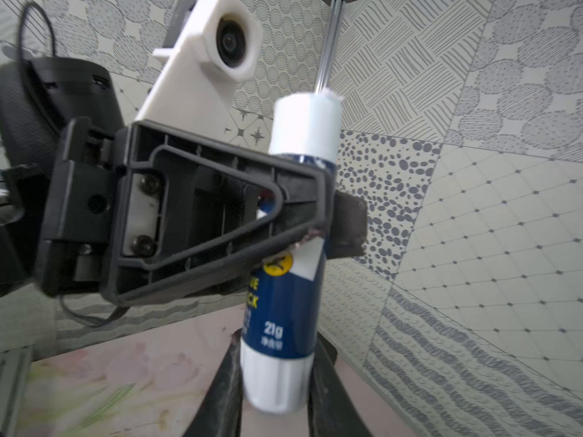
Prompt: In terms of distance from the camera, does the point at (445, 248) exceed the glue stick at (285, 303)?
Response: yes

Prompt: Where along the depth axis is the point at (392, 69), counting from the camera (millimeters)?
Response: 653mm from the camera.

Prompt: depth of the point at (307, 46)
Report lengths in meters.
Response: The depth is 0.740m.

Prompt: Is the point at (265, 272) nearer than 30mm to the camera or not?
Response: no

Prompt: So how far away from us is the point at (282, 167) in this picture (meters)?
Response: It's 0.067m away.

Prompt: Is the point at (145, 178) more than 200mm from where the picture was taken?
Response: no

